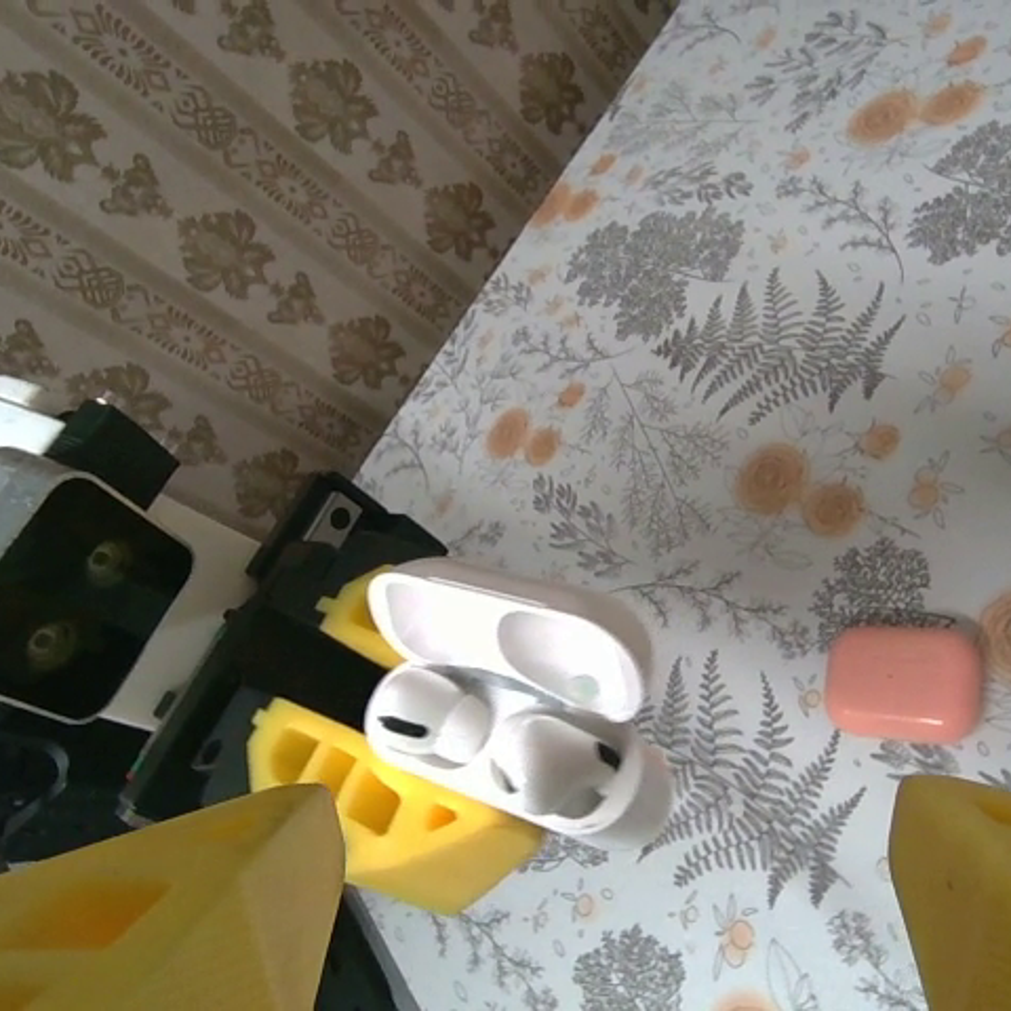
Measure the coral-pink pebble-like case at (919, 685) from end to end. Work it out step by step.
Physical size ≈ 5.8 cm
Edges: (826, 685), (980, 685)
Size in pixels = 980 − 826 = 154 px
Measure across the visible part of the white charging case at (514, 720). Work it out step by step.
Physical size ≈ 4.2 cm
Edges: (495, 805), (546, 582)
Size in pixels = √((546 − 495)² + (805 − 582)²) = 229 px
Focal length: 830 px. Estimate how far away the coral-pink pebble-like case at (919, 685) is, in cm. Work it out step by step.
Depth = focal length × physical size / size in pixels = 830 × 5.8 / 154 = 31.3 cm
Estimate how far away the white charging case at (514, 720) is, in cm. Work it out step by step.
Depth = focal length × physical size / size in pixels = 830 × 4.2 / 229 = 15.2 cm
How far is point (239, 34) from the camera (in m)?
0.577
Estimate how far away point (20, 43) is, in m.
0.512
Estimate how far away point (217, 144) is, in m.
0.595
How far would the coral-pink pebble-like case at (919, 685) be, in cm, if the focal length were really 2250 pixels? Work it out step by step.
Depth = focal length × physical size / size in pixels = 2250 × 5.8 / 154 = 84.7 cm
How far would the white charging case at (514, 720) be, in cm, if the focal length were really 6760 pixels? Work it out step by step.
Depth = focal length × physical size / size in pixels = 6760 × 4.2 / 229 = 124.0 cm
